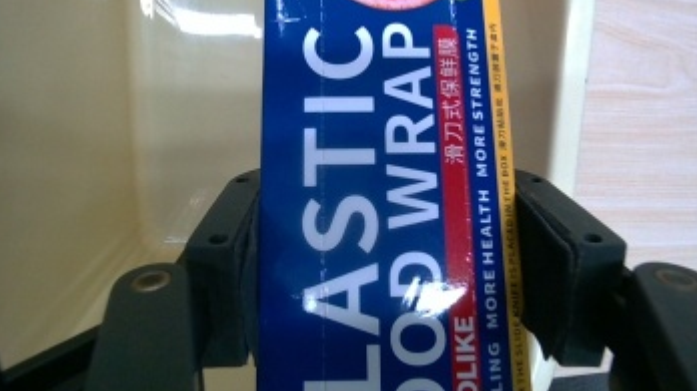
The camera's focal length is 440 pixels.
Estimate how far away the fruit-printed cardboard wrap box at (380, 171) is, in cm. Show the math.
Real size ≈ 5.0 cm
Opposite edges: (263, 171), (511, 171)
Apparent size = 511 − 263 = 248 px
Depth = focal length × real size ÷ apparent size = 440 × 5.0 ÷ 248 = 8.9 cm
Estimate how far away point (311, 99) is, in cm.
8.7
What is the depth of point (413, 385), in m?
0.079
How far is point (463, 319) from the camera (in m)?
0.082
